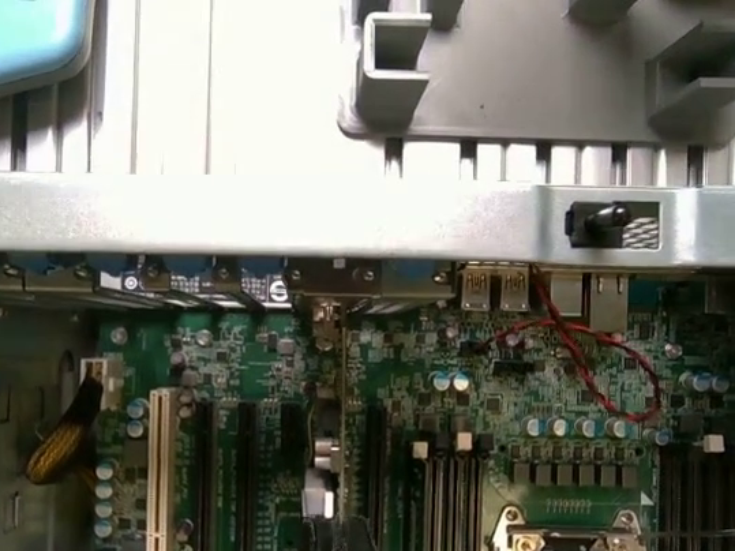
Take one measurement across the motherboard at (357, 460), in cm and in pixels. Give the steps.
True size ≈ 29.2 cm
Opposite edges: (98, 460), (708, 460)
Apparent size = 708 - 98 = 610 px
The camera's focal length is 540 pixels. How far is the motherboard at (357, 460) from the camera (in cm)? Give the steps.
Distance = focal length · true size / apparent size = 540 · 29.2 / 610 = 25.8 cm
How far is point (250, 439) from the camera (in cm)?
25.8
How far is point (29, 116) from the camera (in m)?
0.282
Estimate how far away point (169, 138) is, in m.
0.281
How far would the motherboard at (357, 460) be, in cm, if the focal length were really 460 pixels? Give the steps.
Distance = focal length · true size / apparent size = 460 · 29.2 / 610 = 22.0 cm
